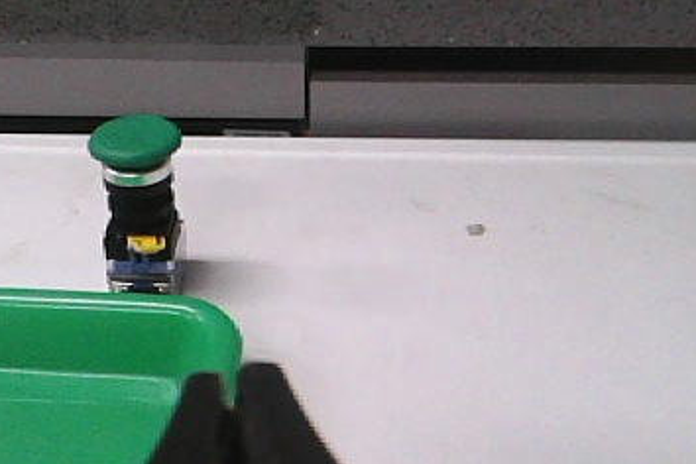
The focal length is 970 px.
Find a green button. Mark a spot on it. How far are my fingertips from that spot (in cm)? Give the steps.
Where the fingertips would meet: pixel (248, 443), depth ≈ 11.7 cm
Green button: pixel (132, 142), depth ≈ 39.0 cm
Ahead = object depth − fingertip depth = 39.0 − 11.7 = 27.3 cm
Right of the fingertips ≈ -4.0 cm
Down from the fingertips ≈ -4.6 cm
Straight-line distance = √(ahead² + right² + down²) = √(27.3² + (-4.0)² + (-4.6)²) = 28.0 cm
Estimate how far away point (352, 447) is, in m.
0.346
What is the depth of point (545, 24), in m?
0.492
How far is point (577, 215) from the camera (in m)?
0.469
